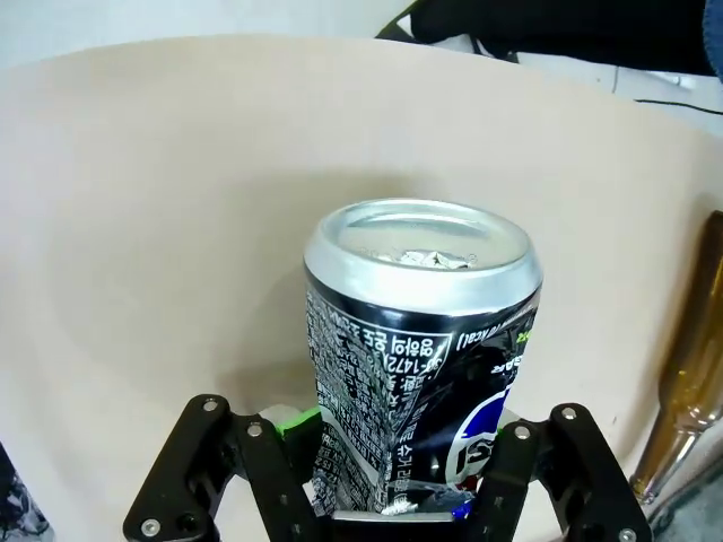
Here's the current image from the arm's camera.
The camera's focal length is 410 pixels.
Distance of the spot at (525, 361) relative to the dark can @ (421, 339)? Round it. Reply in plain English.
Measured point to point, the dark can @ (421, 339) and the spot at (525, 361) are 4 inches apart.
I want to know how far the dark can @ (421, 339) is from the camera. Round it. Reply in plain English.
From where the picture was taken, the dark can @ (421, 339) is about 3 inches away.
Along the viewing direction, how far away is the spot at (57, 446)? Round it. Reply in plain English.
Looking through the camera, the spot at (57, 446) is about 5 inches away.
Is the spot at (525, 361) at less than 8 inches from the camera? True or false?
True.
